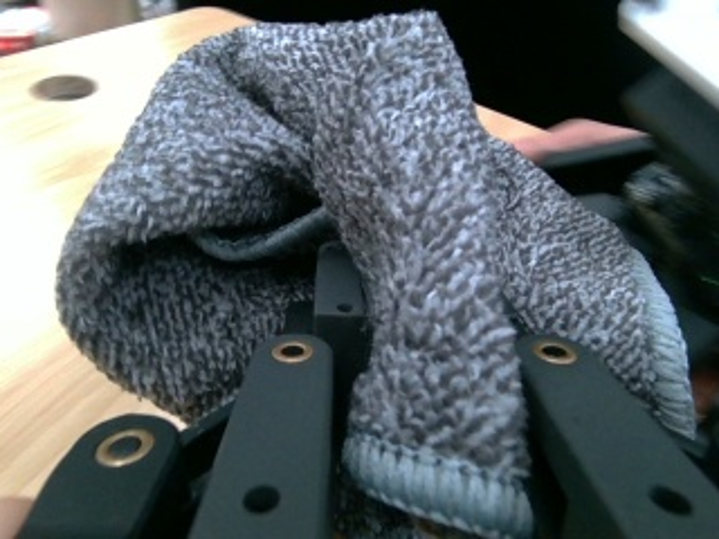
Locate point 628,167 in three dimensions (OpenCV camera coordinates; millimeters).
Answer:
(82, -31, 151)

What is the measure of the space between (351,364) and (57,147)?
34.1 centimetres

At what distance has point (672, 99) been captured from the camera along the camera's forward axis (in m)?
0.105

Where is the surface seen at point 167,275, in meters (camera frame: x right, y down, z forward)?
(-0.040, 0.001, 0.099)

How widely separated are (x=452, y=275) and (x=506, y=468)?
2.8cm

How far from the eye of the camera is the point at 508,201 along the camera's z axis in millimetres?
104

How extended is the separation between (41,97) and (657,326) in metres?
0.444

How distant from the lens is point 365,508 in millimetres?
72

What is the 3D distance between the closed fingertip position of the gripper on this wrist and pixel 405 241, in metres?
0.038

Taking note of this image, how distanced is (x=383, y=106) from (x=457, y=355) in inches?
1.78

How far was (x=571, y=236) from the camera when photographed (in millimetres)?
101

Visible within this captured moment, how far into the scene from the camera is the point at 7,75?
39.4cm

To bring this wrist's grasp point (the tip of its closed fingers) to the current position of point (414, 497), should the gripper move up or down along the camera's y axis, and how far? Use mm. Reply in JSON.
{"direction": "down", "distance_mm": 23}

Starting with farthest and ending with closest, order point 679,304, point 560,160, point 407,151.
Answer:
point 560,160, point 679,304, point 407,151

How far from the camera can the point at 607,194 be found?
0.519 ft

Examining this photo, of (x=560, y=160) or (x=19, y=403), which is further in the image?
(x=19, y=403)

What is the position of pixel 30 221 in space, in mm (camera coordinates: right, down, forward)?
(-192, -28, 276)

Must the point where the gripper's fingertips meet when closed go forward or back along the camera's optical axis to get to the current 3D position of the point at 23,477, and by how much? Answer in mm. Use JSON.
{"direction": "forward", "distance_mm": 65}

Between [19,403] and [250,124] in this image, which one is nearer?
[250,124]

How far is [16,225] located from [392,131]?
276mm

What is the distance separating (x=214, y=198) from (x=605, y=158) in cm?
12.3

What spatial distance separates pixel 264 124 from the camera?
0.096 meters

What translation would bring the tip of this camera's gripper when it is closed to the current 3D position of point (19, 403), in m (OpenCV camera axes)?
(-0.149, 0.049, 0.085)

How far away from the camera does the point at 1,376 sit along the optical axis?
206mm

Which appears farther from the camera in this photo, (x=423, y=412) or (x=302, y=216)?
(x=302, y=216)

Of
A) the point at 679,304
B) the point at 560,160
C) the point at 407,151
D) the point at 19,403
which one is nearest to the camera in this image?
the point at 407,151

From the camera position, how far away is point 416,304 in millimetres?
73
